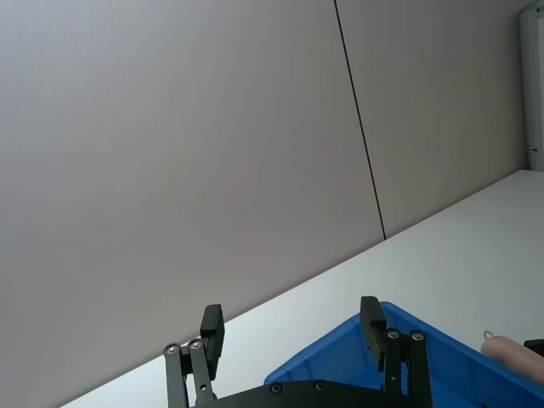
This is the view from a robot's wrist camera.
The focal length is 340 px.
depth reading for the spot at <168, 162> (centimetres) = 49.9
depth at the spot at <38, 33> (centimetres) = 41.6
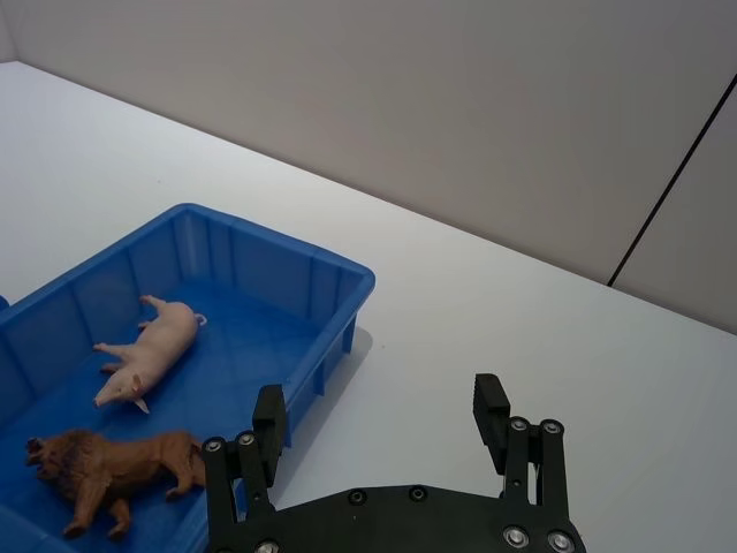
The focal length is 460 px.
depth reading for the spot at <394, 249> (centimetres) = 48.7
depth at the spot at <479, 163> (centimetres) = 49.1
